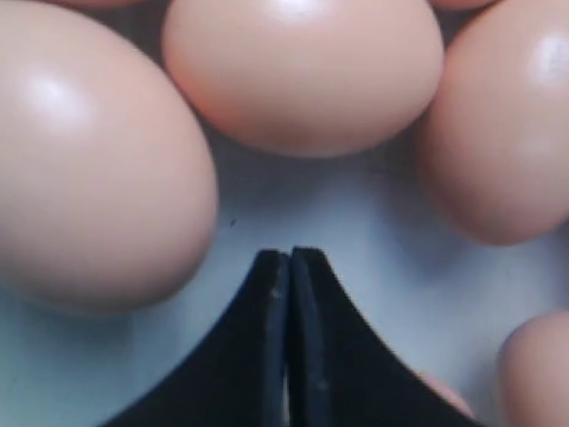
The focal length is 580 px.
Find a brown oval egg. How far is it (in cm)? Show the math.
Position in the image: (65, 171)
Edges: (66, 11), (66, 308)
Span in the image = 308 - 11 = 297 px
Physical span ≈ 4.7 cm
Depth = focal length × physical span / span in the image = 580 × 4.7 / 297 = 9.2 cm
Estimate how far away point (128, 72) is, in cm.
9.1
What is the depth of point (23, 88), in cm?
8.3
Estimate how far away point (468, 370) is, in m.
0.16
